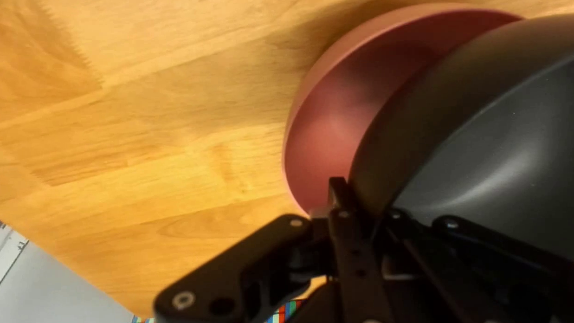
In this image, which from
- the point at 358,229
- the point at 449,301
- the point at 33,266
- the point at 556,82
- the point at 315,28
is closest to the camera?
the point at 449,301

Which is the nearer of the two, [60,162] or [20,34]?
[20,34]

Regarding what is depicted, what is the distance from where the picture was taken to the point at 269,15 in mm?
225

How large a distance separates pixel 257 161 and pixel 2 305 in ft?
5.709

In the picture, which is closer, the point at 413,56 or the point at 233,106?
the point at 413,56

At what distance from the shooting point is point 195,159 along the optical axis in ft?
1.021

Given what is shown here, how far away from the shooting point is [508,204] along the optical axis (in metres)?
0.188

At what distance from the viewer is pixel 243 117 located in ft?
0.917

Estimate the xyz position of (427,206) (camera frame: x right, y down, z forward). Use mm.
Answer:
(80, 26, 195)

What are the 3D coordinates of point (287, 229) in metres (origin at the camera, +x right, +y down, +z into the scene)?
(0.000, 0.023, 0.116)

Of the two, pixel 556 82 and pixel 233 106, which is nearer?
pixel 556 82

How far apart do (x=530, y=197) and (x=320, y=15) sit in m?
0.164

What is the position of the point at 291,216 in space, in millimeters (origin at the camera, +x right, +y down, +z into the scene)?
(1, 20, 123)

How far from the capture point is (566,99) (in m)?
0.155

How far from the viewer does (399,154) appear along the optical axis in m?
0.116

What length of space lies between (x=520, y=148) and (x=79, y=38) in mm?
284

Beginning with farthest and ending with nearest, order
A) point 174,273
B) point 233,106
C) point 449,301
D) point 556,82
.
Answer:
point 174,273, point 233,106, point 556,82, point 449,301

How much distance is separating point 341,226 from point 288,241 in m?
0.020

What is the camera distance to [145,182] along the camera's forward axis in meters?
0.333

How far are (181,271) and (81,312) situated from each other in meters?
1.234

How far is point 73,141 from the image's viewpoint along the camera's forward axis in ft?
0.986

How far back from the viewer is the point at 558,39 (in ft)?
0.321

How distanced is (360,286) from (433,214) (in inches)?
5.17
